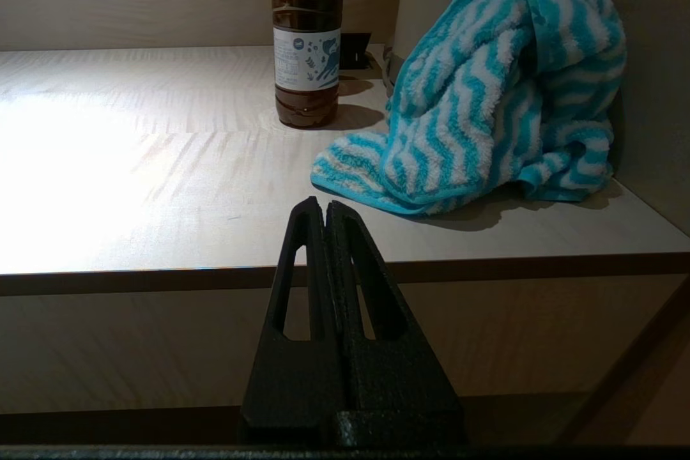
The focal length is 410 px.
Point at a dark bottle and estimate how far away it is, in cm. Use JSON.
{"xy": [308, 69], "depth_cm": 38.7}
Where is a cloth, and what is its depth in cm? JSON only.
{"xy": [507, 85], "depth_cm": 28.9}
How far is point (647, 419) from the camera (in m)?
0.350
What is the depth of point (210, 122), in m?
0.440
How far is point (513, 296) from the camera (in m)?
0.288
